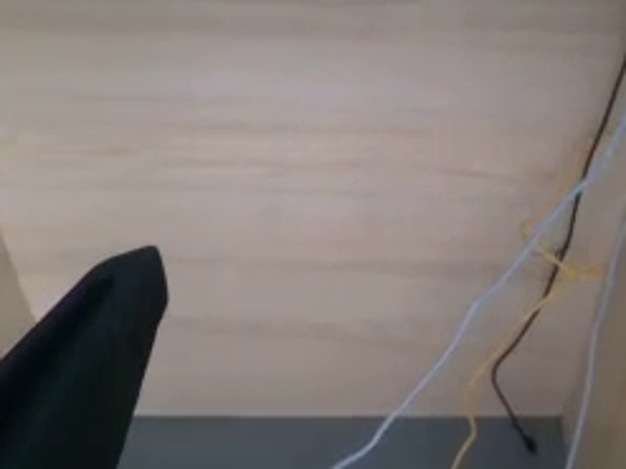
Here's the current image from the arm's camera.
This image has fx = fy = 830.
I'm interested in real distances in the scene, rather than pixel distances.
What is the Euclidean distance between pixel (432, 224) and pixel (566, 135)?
about 19.0 cm
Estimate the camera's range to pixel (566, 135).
about 90.9 cm
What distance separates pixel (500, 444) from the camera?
about 119.3 cm
